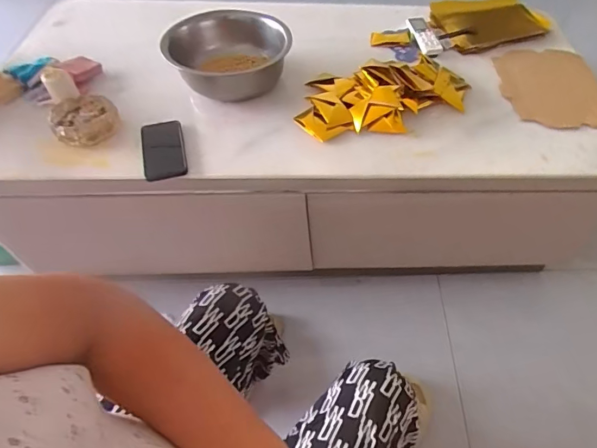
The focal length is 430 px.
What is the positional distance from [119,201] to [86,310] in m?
0.62

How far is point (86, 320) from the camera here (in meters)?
0.38

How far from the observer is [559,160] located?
81.5 centimetres

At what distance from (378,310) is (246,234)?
0.42m

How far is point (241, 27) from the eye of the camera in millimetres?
1073

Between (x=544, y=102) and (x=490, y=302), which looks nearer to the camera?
(x=544, y=102)

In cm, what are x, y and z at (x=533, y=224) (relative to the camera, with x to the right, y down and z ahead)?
(52.0, -0.1, 89.3)

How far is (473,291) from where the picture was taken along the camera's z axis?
116.2 cm

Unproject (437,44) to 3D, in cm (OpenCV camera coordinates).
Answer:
(35.6, -45.9, 107.9)

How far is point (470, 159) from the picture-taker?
0.83m

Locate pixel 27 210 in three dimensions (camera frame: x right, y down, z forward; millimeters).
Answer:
(-553, -26, 1010)

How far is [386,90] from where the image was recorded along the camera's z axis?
89.8 centimetres

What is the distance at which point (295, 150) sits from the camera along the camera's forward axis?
894 mm

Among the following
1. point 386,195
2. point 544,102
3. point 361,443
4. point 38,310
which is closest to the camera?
point 38,310

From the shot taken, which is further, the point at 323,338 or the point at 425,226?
the point at 323,338

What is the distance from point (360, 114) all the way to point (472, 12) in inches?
22.11

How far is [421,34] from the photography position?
109.4 centimetres

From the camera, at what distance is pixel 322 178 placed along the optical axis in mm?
839

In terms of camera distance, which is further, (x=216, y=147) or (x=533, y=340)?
(x=533, y=340)

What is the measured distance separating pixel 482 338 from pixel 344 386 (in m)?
0.72

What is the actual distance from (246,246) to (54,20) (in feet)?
2.95

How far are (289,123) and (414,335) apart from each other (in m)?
0.63

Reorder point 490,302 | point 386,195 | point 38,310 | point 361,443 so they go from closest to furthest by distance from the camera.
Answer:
point 38,310
point 361,443
point 386,195
point 490,302
